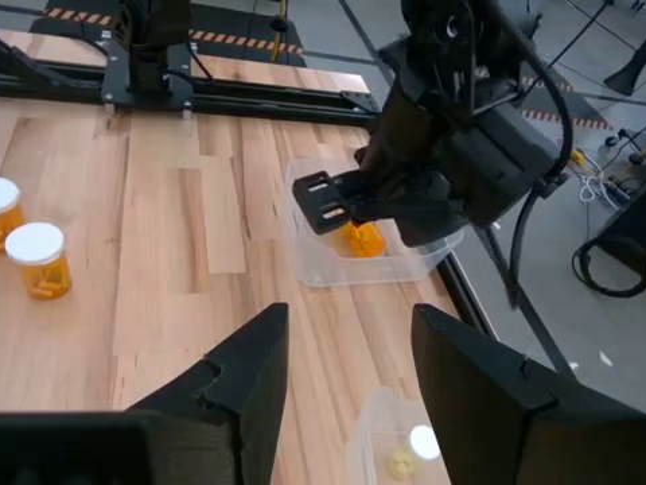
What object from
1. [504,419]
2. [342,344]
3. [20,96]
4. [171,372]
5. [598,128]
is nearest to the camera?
[504,419]

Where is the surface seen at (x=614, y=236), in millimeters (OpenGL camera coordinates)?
(1391, 28, -2091)

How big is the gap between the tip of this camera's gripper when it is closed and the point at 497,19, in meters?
0.238

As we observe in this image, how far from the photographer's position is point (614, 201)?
2.491 m

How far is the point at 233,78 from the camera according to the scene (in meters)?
0.749

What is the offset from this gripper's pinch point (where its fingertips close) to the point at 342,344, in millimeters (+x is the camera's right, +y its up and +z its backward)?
(12, -90, -359)

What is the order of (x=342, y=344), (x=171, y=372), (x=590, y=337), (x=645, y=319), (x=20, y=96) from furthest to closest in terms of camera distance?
(x=645, y=319) > (x=590, y=337) > (x=20, y=96) > (x=342, y=344) > (x=171, y=372)

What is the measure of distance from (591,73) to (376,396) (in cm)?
429.0

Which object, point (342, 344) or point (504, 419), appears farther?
point (342, 344)

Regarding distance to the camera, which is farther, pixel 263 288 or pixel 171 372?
pixel 263 288

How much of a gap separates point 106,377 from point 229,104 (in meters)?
0.449

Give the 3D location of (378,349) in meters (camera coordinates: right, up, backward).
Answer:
(0.060, -0.117, -0.475)

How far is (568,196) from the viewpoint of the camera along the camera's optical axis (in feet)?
7.999

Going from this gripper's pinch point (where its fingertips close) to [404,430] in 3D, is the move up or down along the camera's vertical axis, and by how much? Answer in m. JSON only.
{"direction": "down", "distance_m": 0.141}

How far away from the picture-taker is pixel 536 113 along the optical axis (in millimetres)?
3014

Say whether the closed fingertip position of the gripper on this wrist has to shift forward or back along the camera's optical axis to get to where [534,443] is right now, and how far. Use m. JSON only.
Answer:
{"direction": "back", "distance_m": 0.050}

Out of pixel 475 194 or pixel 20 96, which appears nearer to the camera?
pixel 475 194

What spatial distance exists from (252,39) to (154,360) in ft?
8.430

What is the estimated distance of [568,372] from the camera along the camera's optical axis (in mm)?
1622

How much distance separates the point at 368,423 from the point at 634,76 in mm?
4351

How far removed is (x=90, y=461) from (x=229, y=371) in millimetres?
34

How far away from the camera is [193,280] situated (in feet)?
1.543

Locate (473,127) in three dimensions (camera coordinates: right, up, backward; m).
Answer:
(0.102, 0.078, -0.298)

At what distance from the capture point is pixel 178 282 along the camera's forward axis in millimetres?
465

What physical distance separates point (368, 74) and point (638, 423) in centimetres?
293.6

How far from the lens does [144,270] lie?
1.519 feet

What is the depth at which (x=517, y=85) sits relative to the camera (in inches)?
11.81
